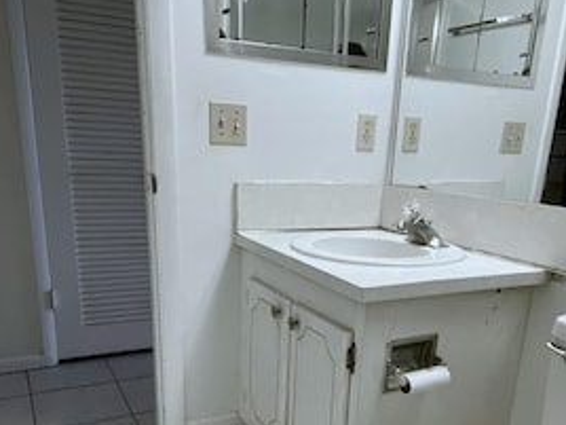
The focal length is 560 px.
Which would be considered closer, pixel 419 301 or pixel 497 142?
pixel 419 301

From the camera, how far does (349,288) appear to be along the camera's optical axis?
1.15 meters

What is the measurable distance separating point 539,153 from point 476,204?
0.66 ft

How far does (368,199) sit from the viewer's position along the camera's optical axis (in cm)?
188

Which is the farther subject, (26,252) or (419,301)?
(26,252)

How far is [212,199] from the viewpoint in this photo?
168cm

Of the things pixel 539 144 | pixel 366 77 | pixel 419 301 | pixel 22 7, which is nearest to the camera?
pixel 419 301

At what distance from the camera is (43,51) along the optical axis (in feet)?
7.80

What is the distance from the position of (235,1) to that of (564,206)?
1.01m

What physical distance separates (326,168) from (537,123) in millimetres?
607

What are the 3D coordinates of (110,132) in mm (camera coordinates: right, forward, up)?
(-724, 2518, 307)

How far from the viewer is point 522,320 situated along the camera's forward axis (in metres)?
1.37

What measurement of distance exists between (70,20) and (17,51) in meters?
0.24

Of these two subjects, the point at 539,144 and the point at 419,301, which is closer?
the point at 419,301

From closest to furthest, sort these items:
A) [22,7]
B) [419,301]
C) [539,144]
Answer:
[419,301] → [539,144] → [22,7]

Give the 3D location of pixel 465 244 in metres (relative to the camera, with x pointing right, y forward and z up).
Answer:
(0.52, 1.61, -0.10)

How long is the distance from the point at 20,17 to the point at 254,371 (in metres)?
1.63

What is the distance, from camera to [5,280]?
7.92 feet

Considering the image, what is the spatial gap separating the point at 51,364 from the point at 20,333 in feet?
0.64

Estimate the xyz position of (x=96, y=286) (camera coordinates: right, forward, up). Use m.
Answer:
(-0.85, 2.56, -0.36)

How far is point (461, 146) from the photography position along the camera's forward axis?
176 centimetres

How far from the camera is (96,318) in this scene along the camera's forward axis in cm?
257

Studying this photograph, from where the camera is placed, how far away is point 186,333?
1.71m
